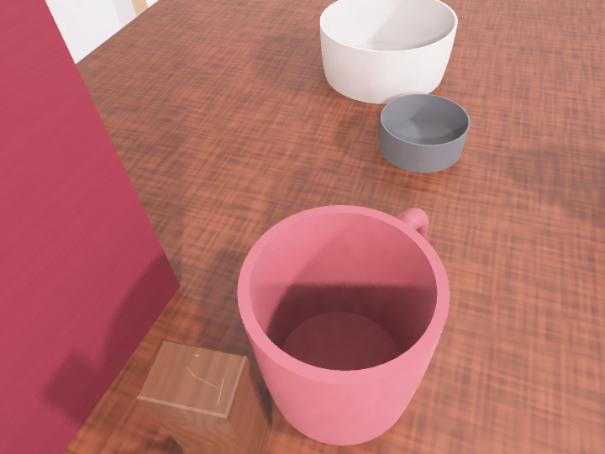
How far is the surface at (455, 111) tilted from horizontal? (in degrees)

89 deg.

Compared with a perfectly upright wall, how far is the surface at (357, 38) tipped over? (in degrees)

9 deg.

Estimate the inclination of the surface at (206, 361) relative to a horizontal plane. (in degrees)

0 deg.

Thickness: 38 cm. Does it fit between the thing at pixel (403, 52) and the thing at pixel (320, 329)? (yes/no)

No.

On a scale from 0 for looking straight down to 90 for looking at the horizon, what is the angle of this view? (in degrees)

41 deg.

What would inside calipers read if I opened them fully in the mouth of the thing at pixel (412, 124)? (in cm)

6 cm.

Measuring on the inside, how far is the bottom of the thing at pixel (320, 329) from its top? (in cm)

8 cm.

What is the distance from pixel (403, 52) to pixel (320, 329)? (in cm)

23 cm.

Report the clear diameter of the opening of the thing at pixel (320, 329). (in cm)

7 cm.

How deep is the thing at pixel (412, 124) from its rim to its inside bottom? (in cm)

2 cm.

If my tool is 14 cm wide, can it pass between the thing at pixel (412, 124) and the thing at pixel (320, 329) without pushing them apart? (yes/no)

No.

